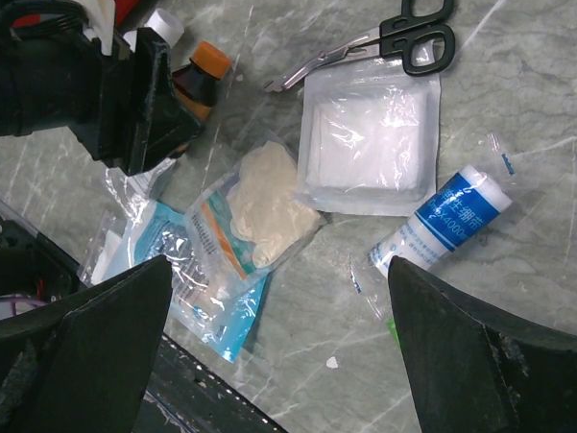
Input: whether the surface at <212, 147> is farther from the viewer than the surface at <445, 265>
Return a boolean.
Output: True
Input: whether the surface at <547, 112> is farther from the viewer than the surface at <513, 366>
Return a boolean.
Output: True
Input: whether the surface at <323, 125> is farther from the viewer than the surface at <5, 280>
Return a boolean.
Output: False
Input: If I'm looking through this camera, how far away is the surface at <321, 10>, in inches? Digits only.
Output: 11.2
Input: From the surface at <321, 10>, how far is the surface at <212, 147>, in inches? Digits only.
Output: 5.7
